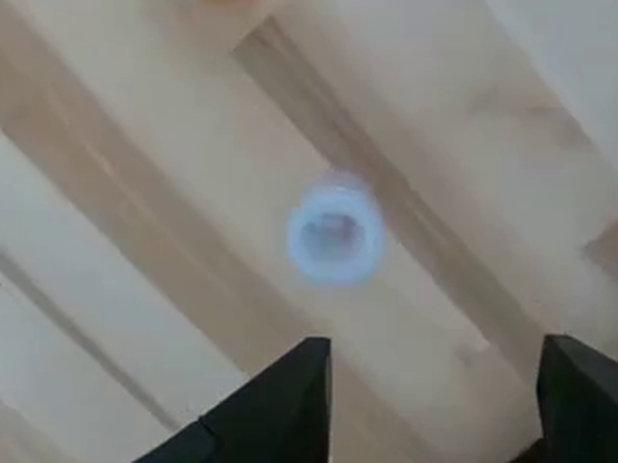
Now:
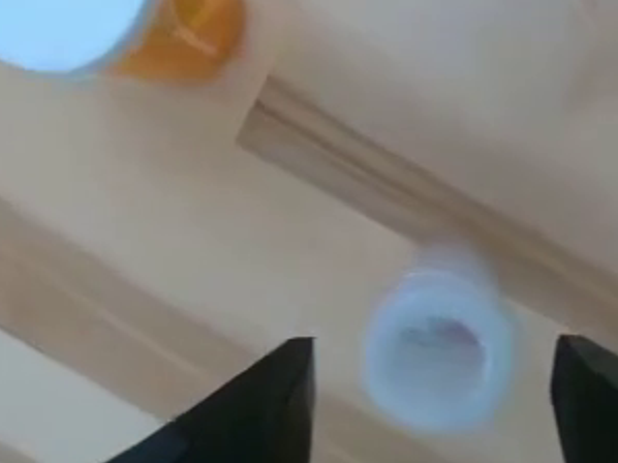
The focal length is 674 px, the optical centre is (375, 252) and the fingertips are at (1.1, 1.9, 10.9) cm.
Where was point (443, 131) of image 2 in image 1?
[376, 99]
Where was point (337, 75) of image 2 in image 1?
[318, 34]
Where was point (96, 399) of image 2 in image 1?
[57, 205]
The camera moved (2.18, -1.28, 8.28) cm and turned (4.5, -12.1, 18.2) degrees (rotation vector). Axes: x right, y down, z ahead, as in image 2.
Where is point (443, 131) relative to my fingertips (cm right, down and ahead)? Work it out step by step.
Match in image 1: (376, 99)
Lens distortion: small
Corrected for the turn = (376, 99) rotated by (-4.5, 12.1, -18.2) degrees = (477, 136)
Disparity in x = 477 - 443 = 34 px
Pixels from centre = 477 - 375 = 102 px
Depth = (focal length * move right - pixels from centre * move ahead) / disparity = (674 * 2.18 - 102 * 8.28) / 34 = (1469.32 - 844.56) / 34 = 624.76 / 34 = 18.4 cm
Right of the camera = (x - centre x) * depth / focal length = (443 - 375) * 18.4 / 674 = 1.9 cm
Down from the camera = (y - centre y) * depth / focal length = (131 - 252) * 18.4 / 674 = -3.3 cm
From the fingertips = (right, down, depth) - fingertips = (1.9, -3.3, 18.4) - (1.1, 1.9, 10.9) = (0.8, -5.2, 7.5) cm
Between the fingers? no
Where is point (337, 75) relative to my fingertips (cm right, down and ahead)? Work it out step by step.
Match in image 1: (318, 34)
Lens distortion: small
Corrected for the turn = (318, 34) rotated by (-4.5, 12.1, -18.2) degrees = (403, 97)
Disparity in x = 403 - 337 = 66 px
Pixels from centre = 403 - 375 = 28 px
Depth = (focal length * move right - pixels from centre * move ahead) / disparity = (674 * 2.18 - 28 * 8.28) / 66 = (1469.32 - 231.84) / 66 = 1237.48 / 66 = 18.7 cm
Right of the camera = (x - centre x) * depth / focal length = (337 - 375) * 18.7 / 674 = -1.1 cm
Down from the camera = (y - centre y) * depth / focal length = (75 - 252) * 18.7 / 674 = -4.9 cm
From the fingertips = (right, down, depth) - fingertips = (-1.1, -4.9, 18.7) - (1.1, 1.9, 10.9) = (-2.2, -6.8, 7.8) cm
Between the fingers? no
